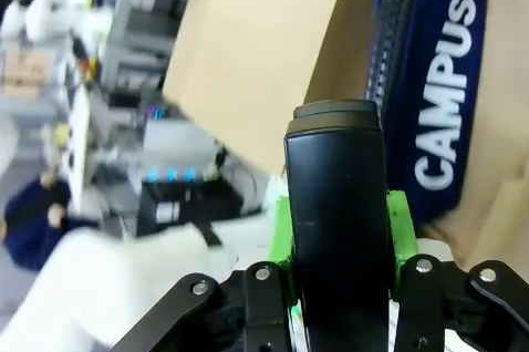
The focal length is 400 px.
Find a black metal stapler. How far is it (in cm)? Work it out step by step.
Pixel: (338, 167)
Edge pixels: (292, 234), (388, 228)
Span in pixels = √((388 - 292)² + (234 - 228)²) = 96 px
Real span ≈ 2.8 cm
Depth = focal length · real span / span in pixels = 400 · 2.8 / 96 = 11.7 cm
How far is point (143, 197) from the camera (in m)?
1.895
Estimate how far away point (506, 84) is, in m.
0.292
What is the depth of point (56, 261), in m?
0.407
